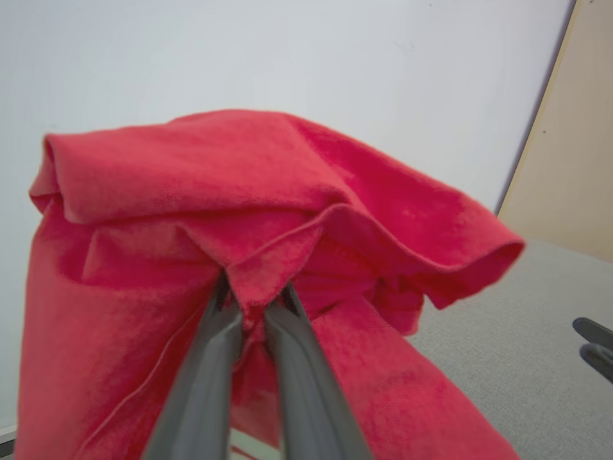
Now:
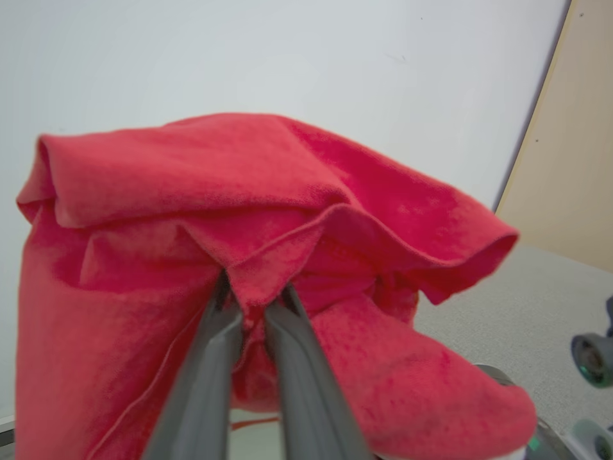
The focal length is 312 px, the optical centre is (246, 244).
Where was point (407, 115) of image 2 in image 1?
[415, 113]
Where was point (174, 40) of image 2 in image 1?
[181, 34]
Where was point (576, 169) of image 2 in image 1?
[582, 167]
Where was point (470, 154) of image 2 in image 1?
[476, 152]
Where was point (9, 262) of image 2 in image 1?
[9, 267]
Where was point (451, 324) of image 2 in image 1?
[469, 326]
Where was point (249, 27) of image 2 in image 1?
[257, 21]
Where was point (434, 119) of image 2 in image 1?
[441, 117]
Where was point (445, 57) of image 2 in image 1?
[452, 54]
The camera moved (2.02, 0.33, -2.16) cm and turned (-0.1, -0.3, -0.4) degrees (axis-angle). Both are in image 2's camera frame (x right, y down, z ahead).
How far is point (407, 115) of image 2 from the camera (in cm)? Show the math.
In image 1: (415, 113)
Lens distortion: small
With the camera's turn undone = (415, 113) rotated by (0.1, 0.3, 0.4) degrees = (418, 113)
Shift in x = 418 − 407 = 11 px
Pixels from centre = 418 − 246 = 172 px
Depth = (focal length × move right − pixels from centre × move ahead) / shift = (312 × 2.02 − 172 × (-2.16)) / 11 = (630.24 − (-371.52)) / 11 = 1001.76 / 11 = 91.1 cm
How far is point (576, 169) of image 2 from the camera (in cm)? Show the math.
In image 1: (582, 167)
Lens distortion: too large to triangulate
Depth by eye ≈ 114.3 cm
